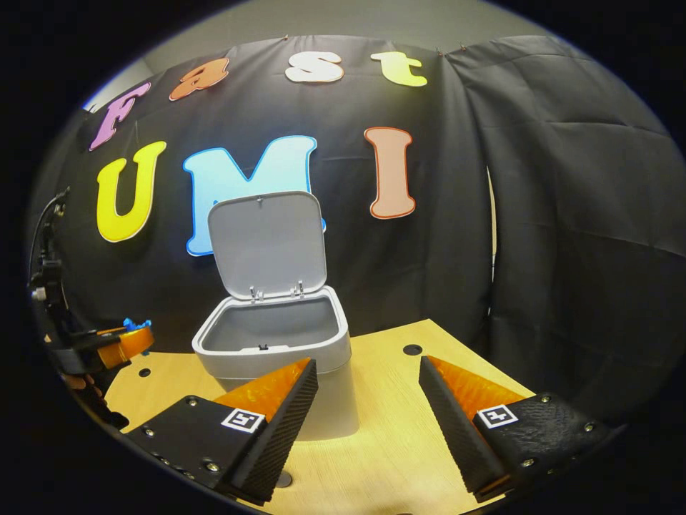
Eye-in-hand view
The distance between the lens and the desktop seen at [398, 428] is 12.8 in.
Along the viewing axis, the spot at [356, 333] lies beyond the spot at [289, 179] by 7.0 in.
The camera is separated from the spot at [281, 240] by 15.1 in.
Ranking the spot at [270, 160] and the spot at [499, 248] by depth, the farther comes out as the spot at [499, 248].
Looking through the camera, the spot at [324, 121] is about 21.7 in away.
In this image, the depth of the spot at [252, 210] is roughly 14.0 in.
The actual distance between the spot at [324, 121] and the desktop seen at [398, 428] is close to 34.7 in.
